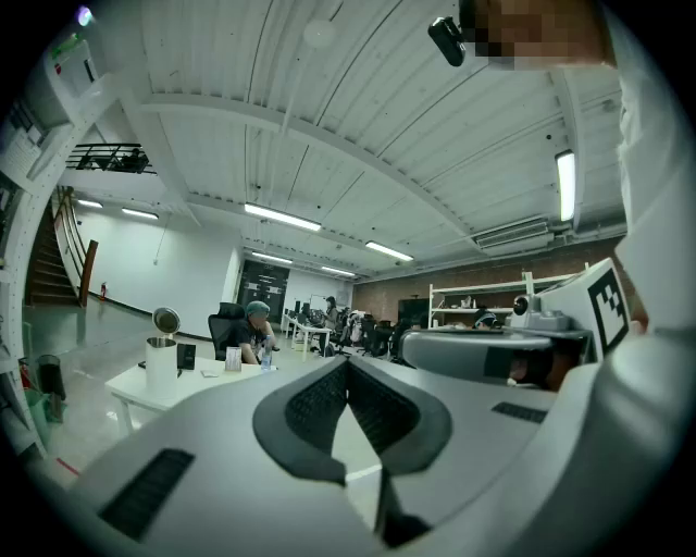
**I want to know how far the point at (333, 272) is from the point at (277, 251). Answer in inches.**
roughly 73.8 in

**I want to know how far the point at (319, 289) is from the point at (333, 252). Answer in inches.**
roughly 50.3 in

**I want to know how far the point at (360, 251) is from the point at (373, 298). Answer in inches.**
roughly 76.4 in

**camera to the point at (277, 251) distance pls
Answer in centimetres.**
roughly 475.9 cm

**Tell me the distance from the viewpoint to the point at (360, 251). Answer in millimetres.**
roughly 4474 mm

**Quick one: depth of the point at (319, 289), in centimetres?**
roughly 520.2 cm

